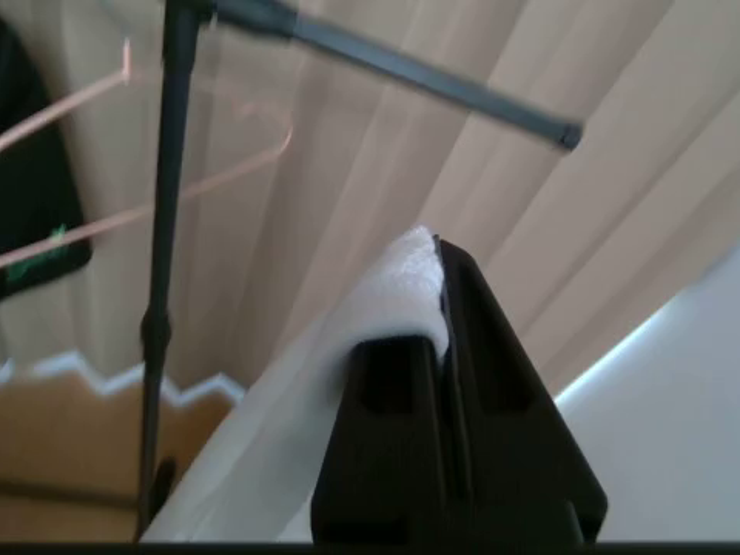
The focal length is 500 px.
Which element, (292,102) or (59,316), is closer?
(292,102)

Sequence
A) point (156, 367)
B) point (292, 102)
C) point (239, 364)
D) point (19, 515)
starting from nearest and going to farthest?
point (156, 367), point (292, 102), point (19, 515), point (239, 364)

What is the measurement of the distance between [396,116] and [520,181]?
278 mm

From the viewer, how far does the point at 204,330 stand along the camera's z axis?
132.8 centimetres

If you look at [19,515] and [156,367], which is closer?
[156,367]

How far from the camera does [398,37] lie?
77.0 cm

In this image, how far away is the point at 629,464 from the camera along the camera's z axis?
3.693 ft

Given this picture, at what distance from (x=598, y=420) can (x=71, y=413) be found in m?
1.370

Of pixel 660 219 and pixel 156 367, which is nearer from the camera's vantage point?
pixel 156 367

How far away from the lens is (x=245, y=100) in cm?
84.9

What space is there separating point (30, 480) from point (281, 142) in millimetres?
994

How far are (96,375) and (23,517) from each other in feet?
1.252

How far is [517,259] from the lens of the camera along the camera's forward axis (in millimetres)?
1118

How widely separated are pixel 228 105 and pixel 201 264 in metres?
0.411

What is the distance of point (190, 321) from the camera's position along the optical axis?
50.69 inches

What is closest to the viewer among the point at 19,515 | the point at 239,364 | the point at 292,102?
the point at 292,102

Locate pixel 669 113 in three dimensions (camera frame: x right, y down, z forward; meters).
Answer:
(0.531, -0.291, 0.848)

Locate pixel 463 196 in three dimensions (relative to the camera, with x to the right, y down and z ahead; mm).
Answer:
(189, -163, 995)

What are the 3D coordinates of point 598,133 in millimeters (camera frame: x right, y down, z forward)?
(416, -261, 878)

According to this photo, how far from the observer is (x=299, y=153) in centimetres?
94.2

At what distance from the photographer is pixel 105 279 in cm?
118.1

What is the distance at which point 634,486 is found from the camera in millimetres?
1097

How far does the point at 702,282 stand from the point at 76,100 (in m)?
1.302
